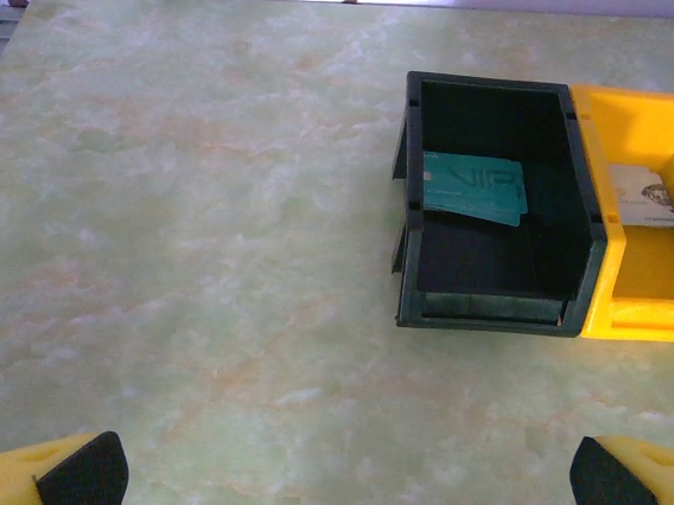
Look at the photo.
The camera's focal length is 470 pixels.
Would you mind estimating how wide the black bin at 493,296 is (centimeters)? around 12.1 cm
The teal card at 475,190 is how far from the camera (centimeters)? around 37.3 cm
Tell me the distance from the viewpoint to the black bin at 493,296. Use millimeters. around 290 mm
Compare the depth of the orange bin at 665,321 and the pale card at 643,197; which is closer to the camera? the orange bin
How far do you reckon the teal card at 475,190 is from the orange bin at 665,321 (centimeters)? around 16.1 cm
